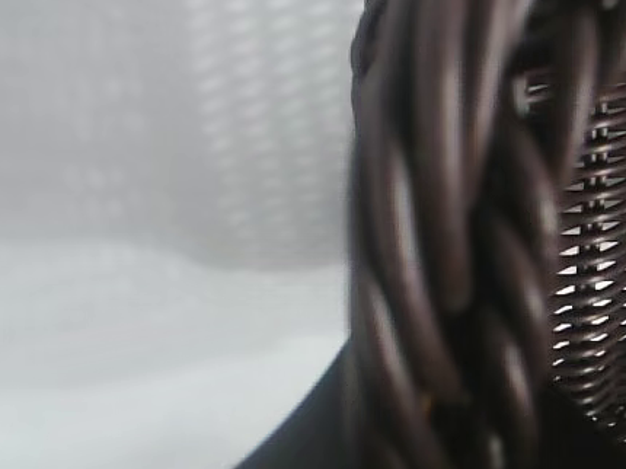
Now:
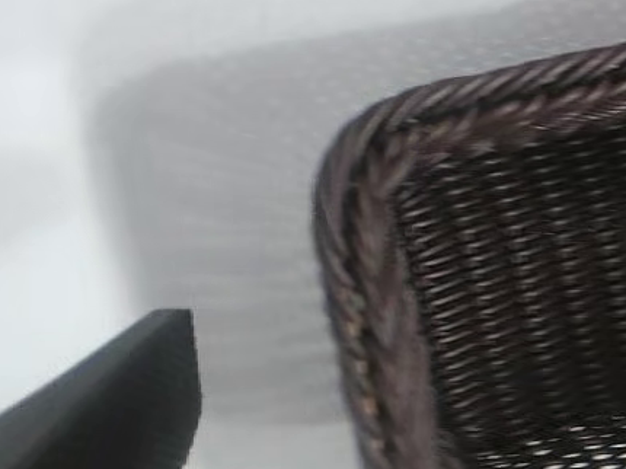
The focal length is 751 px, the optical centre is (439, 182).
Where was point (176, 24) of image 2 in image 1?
out of view
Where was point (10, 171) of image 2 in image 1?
out of view
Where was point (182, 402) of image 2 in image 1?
on the gripper
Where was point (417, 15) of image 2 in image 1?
out of view
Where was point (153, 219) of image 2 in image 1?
out of view
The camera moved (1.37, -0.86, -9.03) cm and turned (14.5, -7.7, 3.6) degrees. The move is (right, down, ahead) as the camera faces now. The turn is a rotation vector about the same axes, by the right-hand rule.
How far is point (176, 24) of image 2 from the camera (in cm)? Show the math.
Same point in image 1: out of view, so can't triangulate
Depth ≈ 30.3 cm
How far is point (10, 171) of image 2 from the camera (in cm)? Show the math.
Same point in image 1: out of view, so can't triangulate
Depth ≈ 28.9 cm
